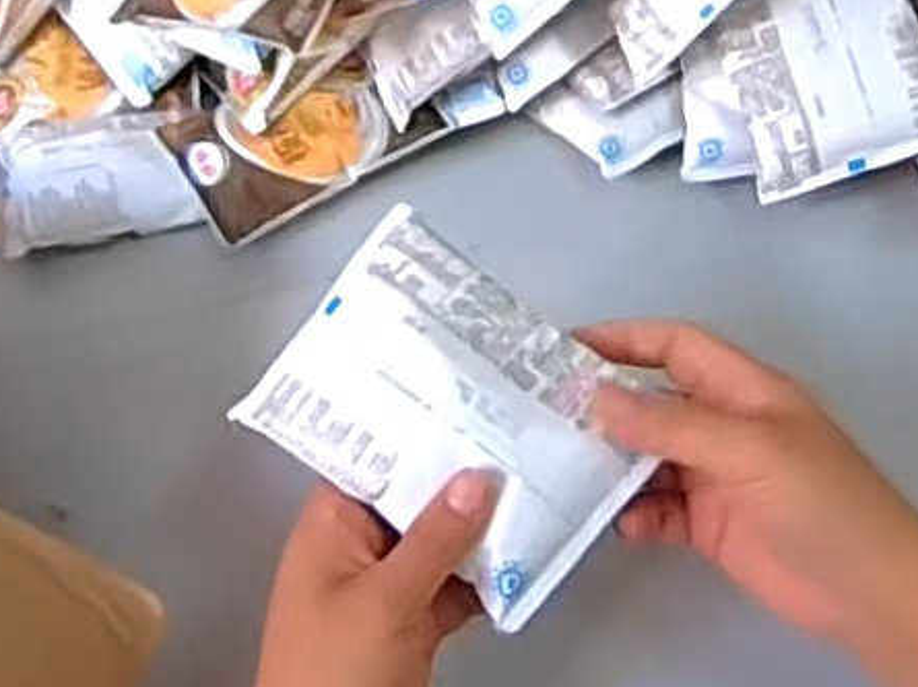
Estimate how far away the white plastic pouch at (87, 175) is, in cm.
65.6
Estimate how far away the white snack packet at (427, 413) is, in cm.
44.3
